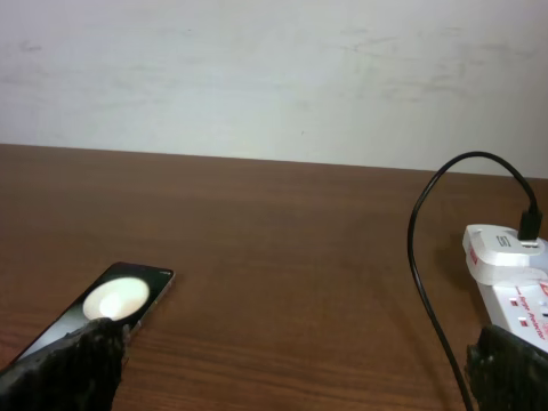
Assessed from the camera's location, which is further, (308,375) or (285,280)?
(285,280)

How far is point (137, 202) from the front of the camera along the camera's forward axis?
0.526m

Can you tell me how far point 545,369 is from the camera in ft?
0.216

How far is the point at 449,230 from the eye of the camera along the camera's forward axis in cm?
44.6

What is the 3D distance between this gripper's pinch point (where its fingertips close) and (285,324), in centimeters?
23.9

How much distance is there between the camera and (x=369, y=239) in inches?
17.03

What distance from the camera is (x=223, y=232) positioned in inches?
17.87

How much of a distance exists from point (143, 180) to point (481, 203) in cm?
49.9

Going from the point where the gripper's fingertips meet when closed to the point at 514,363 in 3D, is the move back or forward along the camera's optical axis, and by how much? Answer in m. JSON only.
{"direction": "back", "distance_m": 0.020}

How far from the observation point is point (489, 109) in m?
0.534

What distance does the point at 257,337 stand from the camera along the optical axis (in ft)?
1.025

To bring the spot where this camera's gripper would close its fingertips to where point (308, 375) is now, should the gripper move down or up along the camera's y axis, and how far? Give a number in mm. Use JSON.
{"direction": "down", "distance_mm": 94}

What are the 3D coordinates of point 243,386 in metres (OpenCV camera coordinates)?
(-0.022, 0.132, 0.273)

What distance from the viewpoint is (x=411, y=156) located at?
0.594 metres

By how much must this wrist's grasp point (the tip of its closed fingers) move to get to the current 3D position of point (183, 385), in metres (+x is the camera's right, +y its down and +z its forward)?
(-0.073, 0.097, 0.182)

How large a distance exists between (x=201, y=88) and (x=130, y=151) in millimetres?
187

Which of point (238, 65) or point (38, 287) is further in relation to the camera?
point (238, 65)

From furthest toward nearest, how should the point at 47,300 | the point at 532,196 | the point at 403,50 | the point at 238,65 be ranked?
1. the point at 238,65
2. the point at 403,50
3. the point at 47,300
4. the point at 532,196

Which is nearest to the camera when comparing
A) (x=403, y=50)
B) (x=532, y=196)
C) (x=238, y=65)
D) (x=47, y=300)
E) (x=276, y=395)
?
(x=276, y=395)

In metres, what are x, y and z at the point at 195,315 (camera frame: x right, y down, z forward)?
(-0.069, 0.098, 0.337)

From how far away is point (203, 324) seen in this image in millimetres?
327

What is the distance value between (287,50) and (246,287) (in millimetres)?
367

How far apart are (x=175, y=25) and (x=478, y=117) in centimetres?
48.2

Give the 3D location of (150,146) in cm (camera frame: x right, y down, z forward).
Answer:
(-21.9, -10.5, 67.7)

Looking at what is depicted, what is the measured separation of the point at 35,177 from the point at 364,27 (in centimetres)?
55.1

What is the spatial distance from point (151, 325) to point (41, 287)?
0.439 ft

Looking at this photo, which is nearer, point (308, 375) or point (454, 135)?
point (308, 375)
